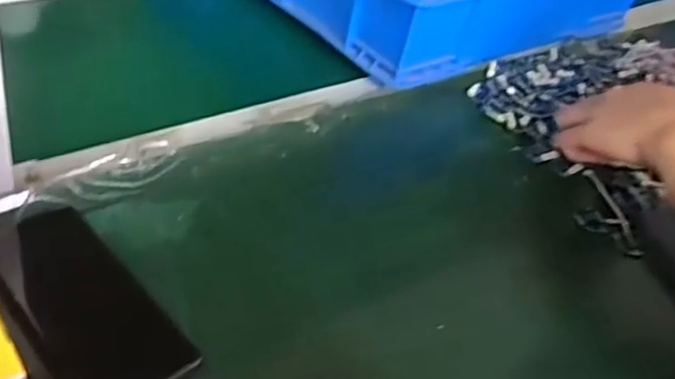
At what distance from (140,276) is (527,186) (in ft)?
1.205

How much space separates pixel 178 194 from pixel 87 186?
0.070 meters

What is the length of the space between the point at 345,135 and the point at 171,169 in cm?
17.3

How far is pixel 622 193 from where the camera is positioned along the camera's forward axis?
0.609m

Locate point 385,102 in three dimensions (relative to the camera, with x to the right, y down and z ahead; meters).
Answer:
(0.042, -0.084, 0.631)

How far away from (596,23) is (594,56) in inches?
1.96

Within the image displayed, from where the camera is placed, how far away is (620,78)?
76.1cm

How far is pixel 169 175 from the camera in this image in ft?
1.635

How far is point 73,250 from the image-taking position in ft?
1.466

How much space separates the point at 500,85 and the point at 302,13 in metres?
0.231

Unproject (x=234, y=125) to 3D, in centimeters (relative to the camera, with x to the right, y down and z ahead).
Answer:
(-9.3, -5.8, 56.7)

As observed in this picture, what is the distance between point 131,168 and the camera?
1.592 ft

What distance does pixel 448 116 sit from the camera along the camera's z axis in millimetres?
659

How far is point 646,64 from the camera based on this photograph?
0.808 metres

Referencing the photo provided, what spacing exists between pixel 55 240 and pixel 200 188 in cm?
11.6

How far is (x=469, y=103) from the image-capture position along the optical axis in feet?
2.258

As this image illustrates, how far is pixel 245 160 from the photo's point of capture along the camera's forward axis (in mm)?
541

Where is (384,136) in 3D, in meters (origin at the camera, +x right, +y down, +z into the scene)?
(0.040, -0.051, 0.617)
